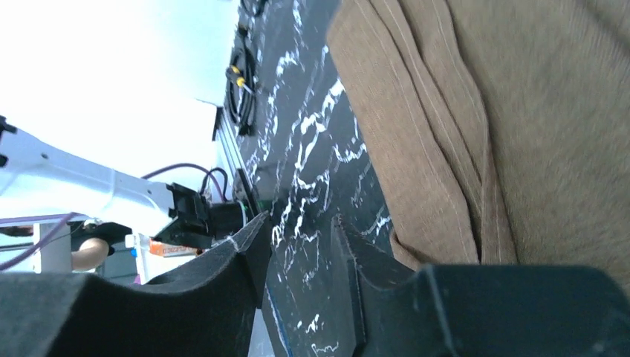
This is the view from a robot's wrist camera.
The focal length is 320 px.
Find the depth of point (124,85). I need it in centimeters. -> approx. 60.2 cm
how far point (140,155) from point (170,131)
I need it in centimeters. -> approx. 9.2 cm
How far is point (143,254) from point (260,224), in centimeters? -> approx. 82.7 cm
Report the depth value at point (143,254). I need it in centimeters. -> approx. 82.0 cm
